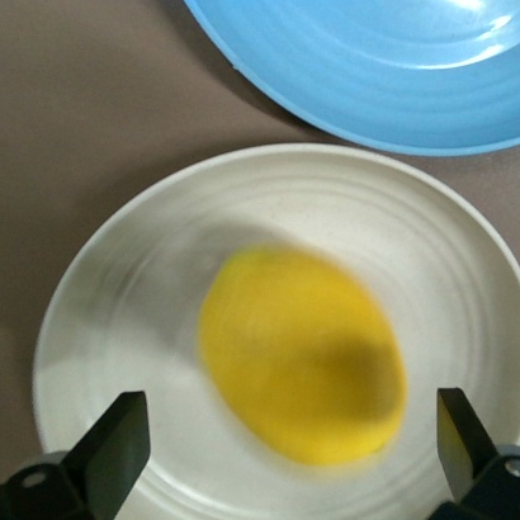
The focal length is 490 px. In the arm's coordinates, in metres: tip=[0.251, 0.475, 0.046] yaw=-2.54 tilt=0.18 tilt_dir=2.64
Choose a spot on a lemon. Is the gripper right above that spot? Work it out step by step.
Lemon: pixel (305, 355)
Where the gripper would land: (291, 340)
Gap right in the image ≈ 0.005 m
Gap up in the image ≈ -0.007 m
Image right, in the arm's axes = (cos(yaw), sin(yaw)) = (cos(-2.54), sin(-2.54)) = (-0.824, -0.566)
Image up, in the arm's axes = (-sin(yaw), cos(yaw)) = (0.566, -0.824)
Move = gap right × image right + gap up × image up = 0.005 × (-0.824, -0.566) + (-0.007) × (0.566, -0.824) = (-0.008, 0.003) m
New position = tip + move = (0.251, 0.475) + (-0.008, 0.003) = (0.243, 0.478) m
Distance to move = √((-0.008)² + 0.003²) = 0.009 m
Lined up (within 0.02 m)? 0.009 < 0.02, so yes
